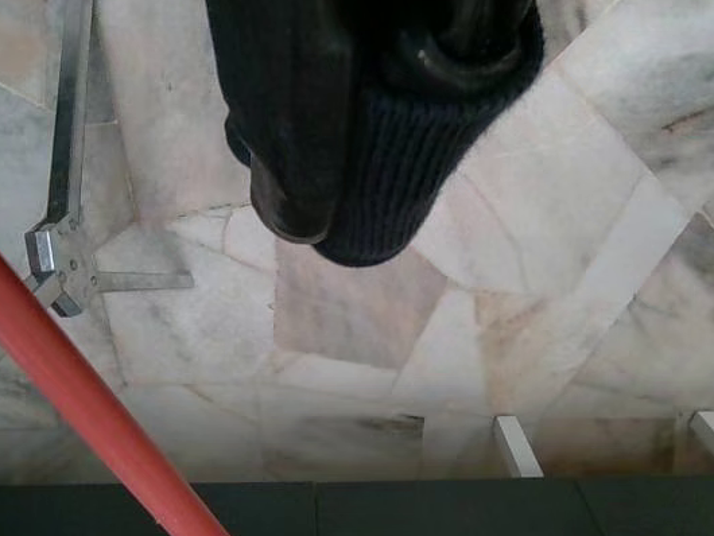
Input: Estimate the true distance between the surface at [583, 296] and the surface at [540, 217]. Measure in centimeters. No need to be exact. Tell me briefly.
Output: They're about 17 centimetres apart.
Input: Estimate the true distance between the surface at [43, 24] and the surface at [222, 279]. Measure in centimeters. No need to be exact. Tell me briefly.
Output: They're about 40 centimetres apart.
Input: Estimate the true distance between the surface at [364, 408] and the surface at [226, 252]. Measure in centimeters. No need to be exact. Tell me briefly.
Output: They're about 38 centimetres apart.
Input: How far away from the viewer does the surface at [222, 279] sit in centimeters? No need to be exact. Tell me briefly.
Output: About 81 centimetres.
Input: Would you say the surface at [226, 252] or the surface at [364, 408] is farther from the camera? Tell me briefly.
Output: The surface at [364, 408], by depth.
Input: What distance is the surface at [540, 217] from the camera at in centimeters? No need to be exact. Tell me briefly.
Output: Roughly 81 centimetres from the viewpoint.
